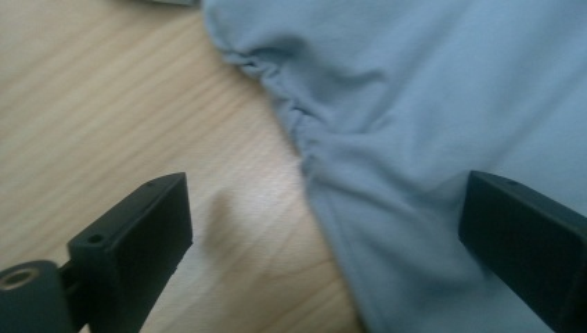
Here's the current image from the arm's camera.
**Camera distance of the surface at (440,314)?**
It's roughly 0.102 metres from the lens.

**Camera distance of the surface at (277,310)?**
It's roughly 0.104 metres from the lens.

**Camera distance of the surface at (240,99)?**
It's roughly 0.123 metres from the lens.

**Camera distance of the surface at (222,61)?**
It's roughly 0.127 metres from the lens.

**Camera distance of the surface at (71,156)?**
It's roughly 0.123 metres from the lens.

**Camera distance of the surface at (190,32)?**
It's roughly 0.132 metres from the lens.

